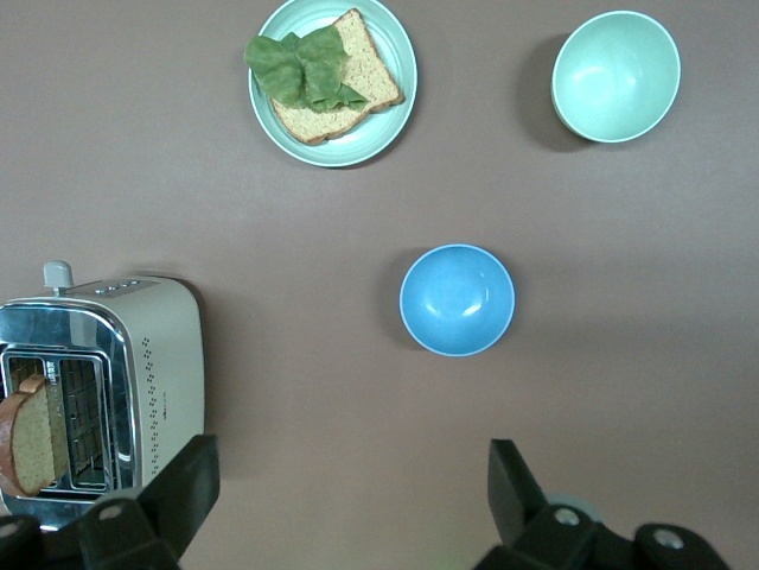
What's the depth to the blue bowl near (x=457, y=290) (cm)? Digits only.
58.3
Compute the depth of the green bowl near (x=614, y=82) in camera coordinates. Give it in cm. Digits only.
53.2
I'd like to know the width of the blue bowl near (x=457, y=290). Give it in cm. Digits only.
13.7
